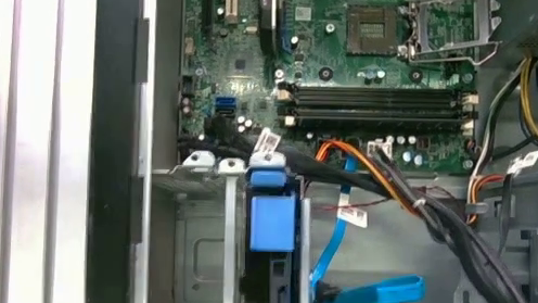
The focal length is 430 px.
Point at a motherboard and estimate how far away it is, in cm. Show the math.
Location: (319, 41)
Edges: (183, 45), (473, 57)
Size in the image = sqrt((473 - 183)**2 + (57 - 45)**2) = 290 px
Actual size ~ 23.4 cm
Depth = focal length * actual size / size in the image = 430 * 23.4 / 290 = 34.7 cm
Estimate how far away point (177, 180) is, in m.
0.26
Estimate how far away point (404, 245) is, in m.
0.37
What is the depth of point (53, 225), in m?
0.37
